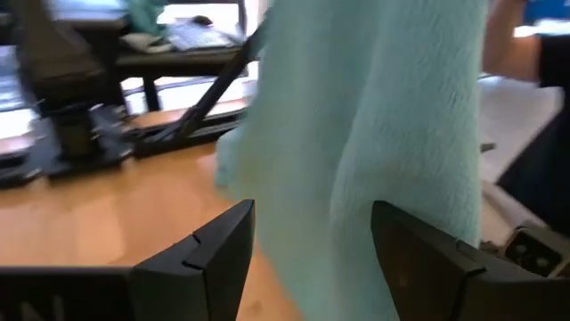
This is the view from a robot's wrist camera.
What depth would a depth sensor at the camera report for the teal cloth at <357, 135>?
About 0.108 m from the camera.
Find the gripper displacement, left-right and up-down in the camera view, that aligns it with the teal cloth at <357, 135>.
0.016 m right and 0.028 m up to line up with the teal cloth at <357, 135>.
